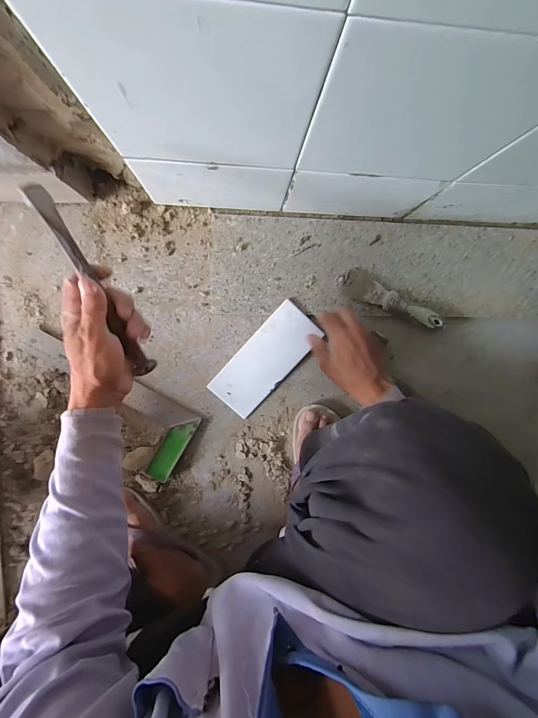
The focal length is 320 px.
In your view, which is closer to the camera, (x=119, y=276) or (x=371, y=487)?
(x=371, y=487)

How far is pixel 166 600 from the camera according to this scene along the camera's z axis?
1.560 ft

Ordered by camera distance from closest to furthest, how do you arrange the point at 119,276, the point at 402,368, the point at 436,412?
the point at 436,412 → the point at 119,276 → the point at 402,368

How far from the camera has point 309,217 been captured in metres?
0.520

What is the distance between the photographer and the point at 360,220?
0.525m

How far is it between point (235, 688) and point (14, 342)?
536mm

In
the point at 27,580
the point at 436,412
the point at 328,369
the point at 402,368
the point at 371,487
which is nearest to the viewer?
the point at 371,487

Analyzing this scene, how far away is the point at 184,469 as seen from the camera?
55.8cm

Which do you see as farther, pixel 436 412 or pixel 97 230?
pixel 97 230

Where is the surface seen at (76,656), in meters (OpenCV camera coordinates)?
(-0.149, 0.230, 0.250)

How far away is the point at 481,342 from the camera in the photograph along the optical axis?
1.811 feet

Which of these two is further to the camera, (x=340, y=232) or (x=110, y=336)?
(x=340, y=232)

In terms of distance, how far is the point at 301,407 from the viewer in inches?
22.05

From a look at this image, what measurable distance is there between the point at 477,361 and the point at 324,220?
1.178ft

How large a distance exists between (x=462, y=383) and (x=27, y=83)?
2.238 ft

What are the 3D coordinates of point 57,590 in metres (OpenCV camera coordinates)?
(-0.175, 0.191, 0.267)

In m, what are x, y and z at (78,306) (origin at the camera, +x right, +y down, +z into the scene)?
(-0.187, -0.052, 0.317)

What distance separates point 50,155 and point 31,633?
476 millimetres

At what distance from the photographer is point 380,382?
437 mm

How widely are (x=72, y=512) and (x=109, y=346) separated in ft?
0.501

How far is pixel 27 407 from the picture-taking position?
51.8 centimetres

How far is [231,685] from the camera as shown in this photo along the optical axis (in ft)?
0.701

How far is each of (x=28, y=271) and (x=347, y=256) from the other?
19.62 inches
